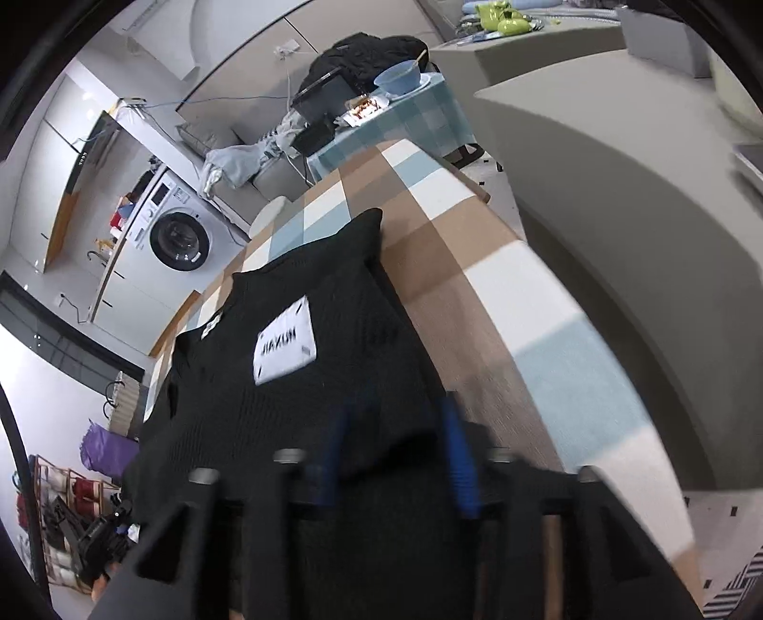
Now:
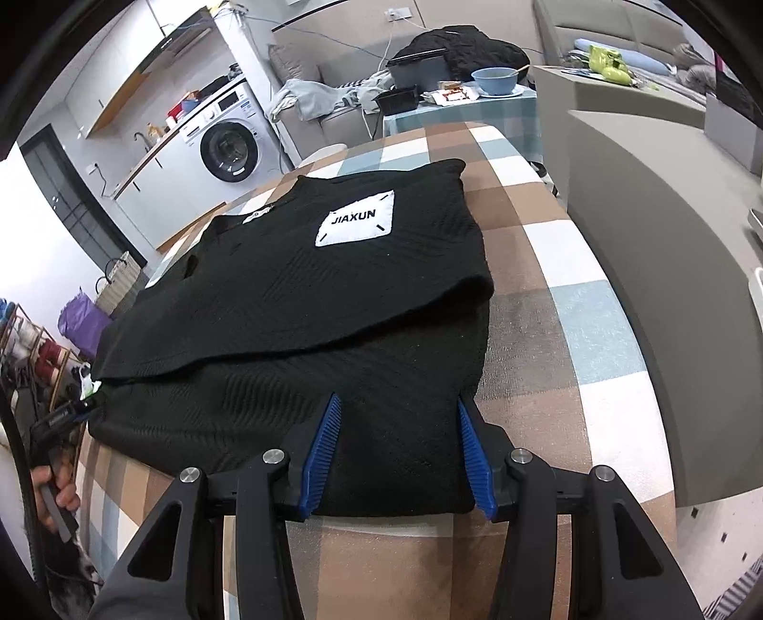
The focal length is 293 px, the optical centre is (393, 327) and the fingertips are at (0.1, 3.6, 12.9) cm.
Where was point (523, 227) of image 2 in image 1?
[465, 274]
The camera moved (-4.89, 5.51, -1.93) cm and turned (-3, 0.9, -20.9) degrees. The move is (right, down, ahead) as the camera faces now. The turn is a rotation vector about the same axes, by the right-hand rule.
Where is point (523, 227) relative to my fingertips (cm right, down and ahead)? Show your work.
Match in image 1: (465, 274)
Lens distortion: too large to triangulate
Depth ~ 21.3 cm
Right of the camera ~ 10.7 cm
Down from the camera ~ -8.2 cm
From the fingertips = (right, down, depth) - fingertips = (10.7, -8.2, 21.3) - (0.1, 3.6, 12.9) = (10.6, -11.8, 8.4) cm
Between the fingers? no
